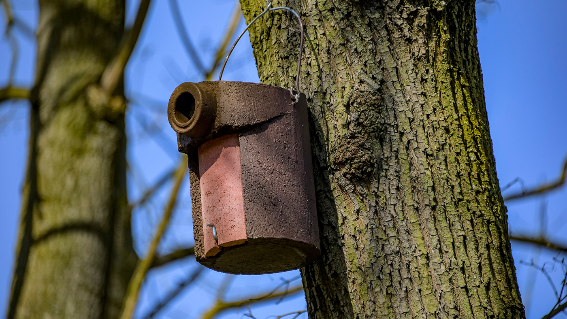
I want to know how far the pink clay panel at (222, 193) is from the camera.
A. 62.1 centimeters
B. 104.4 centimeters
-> B.
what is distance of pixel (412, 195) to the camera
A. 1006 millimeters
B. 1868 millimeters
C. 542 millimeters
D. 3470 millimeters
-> A.
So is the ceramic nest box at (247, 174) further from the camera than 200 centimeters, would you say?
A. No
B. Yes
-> A.
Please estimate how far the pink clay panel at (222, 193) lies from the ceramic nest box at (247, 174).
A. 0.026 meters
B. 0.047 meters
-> B.
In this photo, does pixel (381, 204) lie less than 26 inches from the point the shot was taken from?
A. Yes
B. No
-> B.
